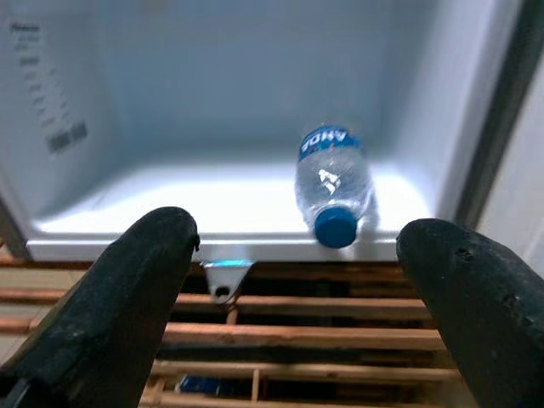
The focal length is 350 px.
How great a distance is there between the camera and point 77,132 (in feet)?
1.14

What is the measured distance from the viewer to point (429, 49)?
265 millimetres

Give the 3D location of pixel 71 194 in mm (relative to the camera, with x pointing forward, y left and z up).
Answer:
(334, 196, 5)

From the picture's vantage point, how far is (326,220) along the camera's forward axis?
0.23m

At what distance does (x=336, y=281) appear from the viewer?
0.933 feet

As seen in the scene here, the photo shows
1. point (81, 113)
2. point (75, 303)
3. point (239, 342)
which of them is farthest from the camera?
point (81, 113)

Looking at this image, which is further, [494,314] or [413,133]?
[413,133]

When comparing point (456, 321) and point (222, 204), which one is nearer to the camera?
point (456, 321)

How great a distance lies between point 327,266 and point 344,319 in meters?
0.04

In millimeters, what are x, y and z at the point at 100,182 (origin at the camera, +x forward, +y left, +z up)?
(356, 179, 17)

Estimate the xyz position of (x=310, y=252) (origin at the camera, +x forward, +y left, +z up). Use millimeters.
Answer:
(271, -31, -42)

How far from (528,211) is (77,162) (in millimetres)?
375

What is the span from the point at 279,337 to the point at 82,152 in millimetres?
274

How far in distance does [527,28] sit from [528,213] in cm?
9.4

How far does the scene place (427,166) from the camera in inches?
11.10

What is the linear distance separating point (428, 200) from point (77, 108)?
34.5 cm

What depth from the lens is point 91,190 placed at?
1.127 feet

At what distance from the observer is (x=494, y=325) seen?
0.06 m

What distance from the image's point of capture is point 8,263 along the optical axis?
328 mm

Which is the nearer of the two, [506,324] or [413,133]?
[506,324]

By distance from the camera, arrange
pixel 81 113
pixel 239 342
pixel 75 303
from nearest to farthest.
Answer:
pixel 75 303, pixel 239 342, pixel 81 113

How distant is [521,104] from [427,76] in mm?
105

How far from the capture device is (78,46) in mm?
347
